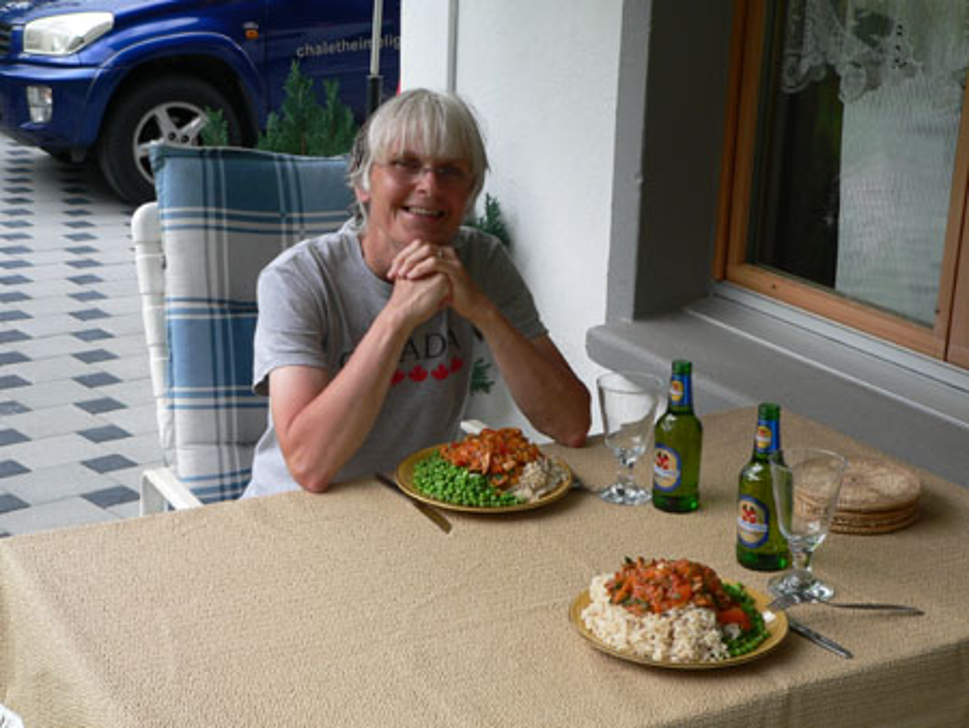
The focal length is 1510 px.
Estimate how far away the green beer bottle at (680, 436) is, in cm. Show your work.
Opposite edges: (679, 360), (675, 513)
Physical span ~ 21.5 cm
Apparent span = sqrt((679 - 675)**2 + (513 - 360)**2) = 153 px
Distance from the camera = focal length * physical span / apparent span = 1510 * 21.5 / 153 = 212.2 cm
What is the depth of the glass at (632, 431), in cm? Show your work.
Opposite edges: (628, 374), (628, 505)
Physical span ~ 18.5 cm
Apparent span = 505 - 374 = 131 px
Distance from the camera = focal length * physical span / apparent span = 1510 * 18.5 / 131 = 213.2 cm
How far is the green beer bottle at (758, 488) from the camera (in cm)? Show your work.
Opposite edges: (759, 403), (770, 572)
Physical span ~ 21.9 cm
Apparent span = sqrt((770 - 759)**2 + (572 - 403)**2) = 169 px
Distance from the camera = focal length * physical span / apparent span = 1510 * 21.9 / 169 = 195.7 cm
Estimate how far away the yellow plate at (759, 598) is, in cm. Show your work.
Opposite edges: (575, 630), (787, 624)
Physical span ~ 25.5 cm
Apparent span = sqrt((787 - 575)**2 + (630 - 624)**2) = 212 px
Distance from the camera = focal length * physical span / apparent span = 1510 * 25.5 / 212 = 181.6 cm
